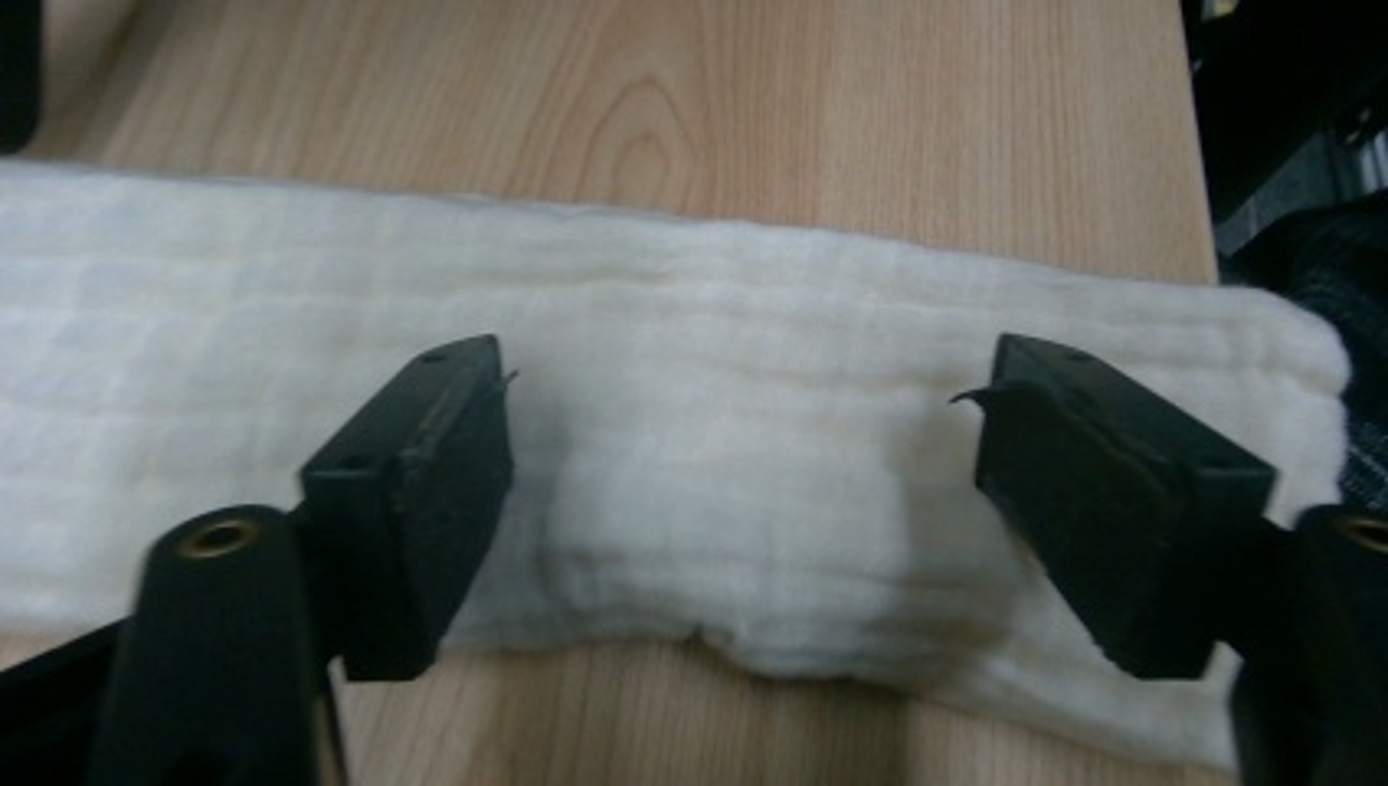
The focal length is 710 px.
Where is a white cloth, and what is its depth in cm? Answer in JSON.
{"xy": [748, 512], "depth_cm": 9.4}
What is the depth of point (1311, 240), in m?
0.231
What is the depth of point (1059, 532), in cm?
7.9
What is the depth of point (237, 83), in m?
0.131
